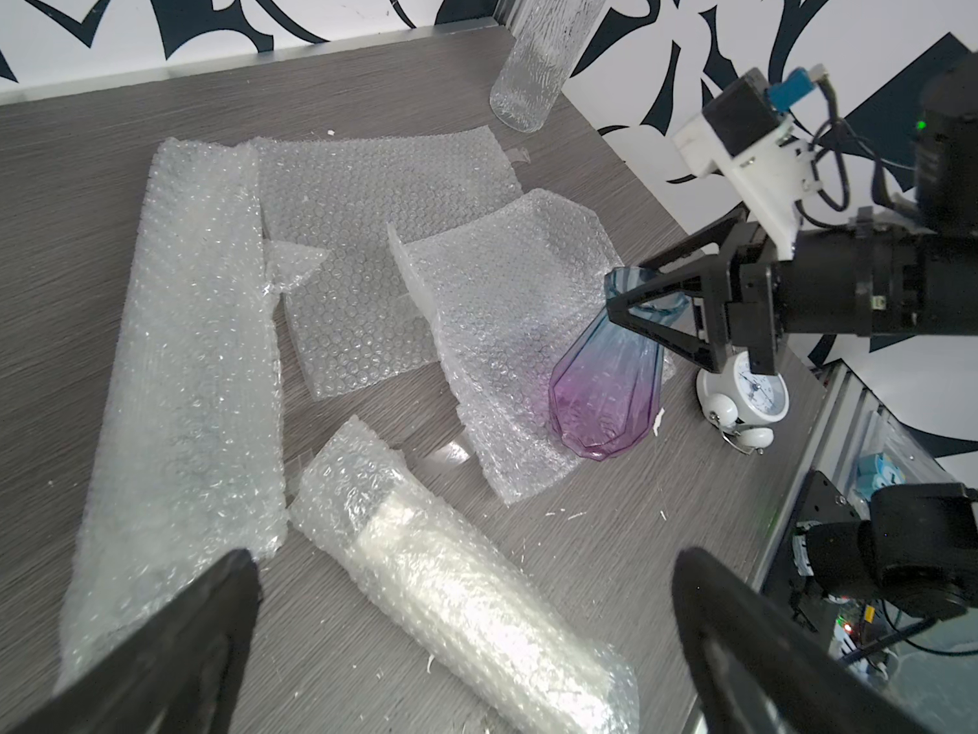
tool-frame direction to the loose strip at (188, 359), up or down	down
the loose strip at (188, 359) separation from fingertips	0.22 meters
